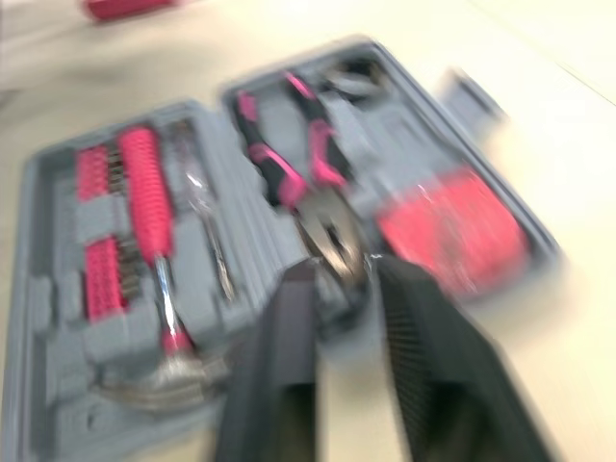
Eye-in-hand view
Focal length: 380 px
Measured side to side, is the pink perforated handle at <148, 201> larger than 1 centimeter? -> yes
Estimate the real-world distance between the tool case at <402, 140> and the pink perforated handle at <148, 201>. Answer in centimetres. Just the number. -> 15.1
